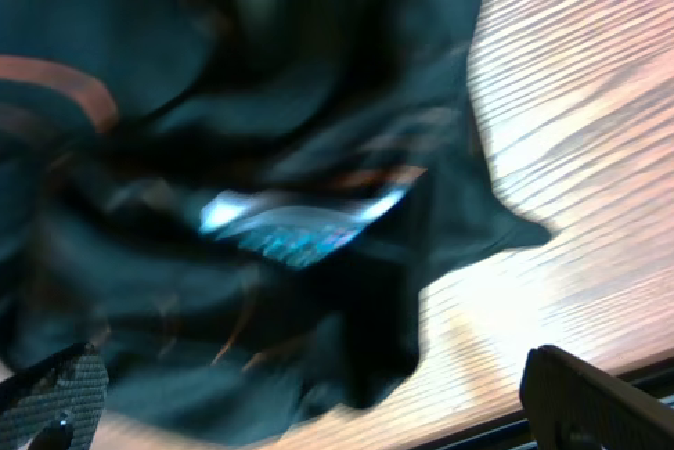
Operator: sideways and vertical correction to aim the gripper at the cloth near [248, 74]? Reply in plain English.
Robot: 2.0 cm to the left and 5.0 cm up should do it.
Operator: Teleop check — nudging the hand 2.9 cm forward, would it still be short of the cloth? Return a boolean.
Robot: true
